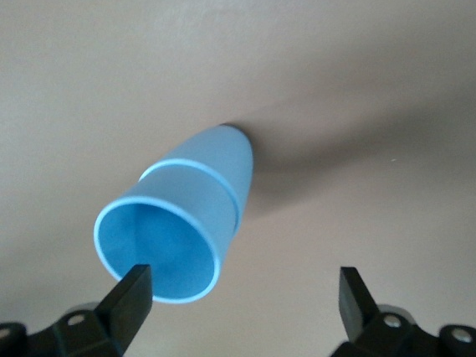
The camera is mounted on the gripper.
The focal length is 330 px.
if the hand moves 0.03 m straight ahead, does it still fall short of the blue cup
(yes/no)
yes
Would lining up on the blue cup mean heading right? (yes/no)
no
